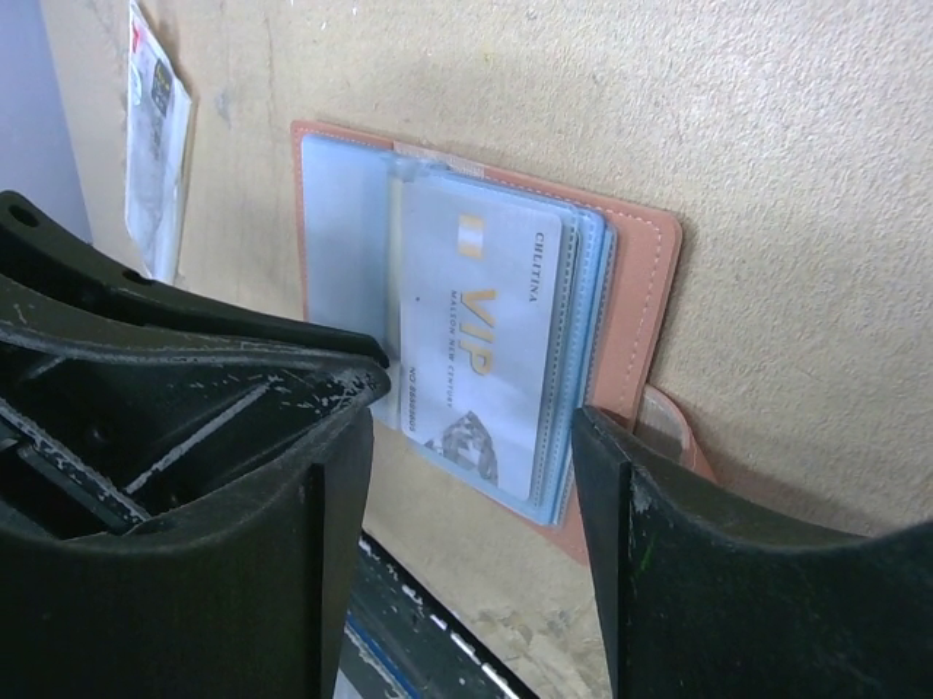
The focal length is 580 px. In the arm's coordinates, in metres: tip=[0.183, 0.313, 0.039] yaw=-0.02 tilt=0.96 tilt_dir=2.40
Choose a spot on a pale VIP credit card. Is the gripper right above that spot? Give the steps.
Pale VIP credit card: at (481, 258)
Going straight down, the gripper lands at: (517, 400)
Error right in the image ~ -0.010 m
Error up in the image ~ 0.039 m
Image right, in the arm's axes = (cos(yaw), sin(yaw)) = (cos(-0.02), sin(-0.02)) = (1.000, -0.020)
Image up, in the arm's axes = (-sin(yaw), cos(yaw)) = (0.020, 1.000)
Move = error right * image right + error up * image up = -0.010 * (1.000, -0.020) + 0.039 * (0.020, 1.000) = (-0.009, 0.039) m
New position = tip + move = (0.183, 0.313) + (-0.009, 0.039) = (0.174, 0.352) m
Distance to move = sqrt((-0.009)**2 + 0.039**2) = 0.040 m
Lined up (within 0.02 m)? 0.040 >= 0.02, so no
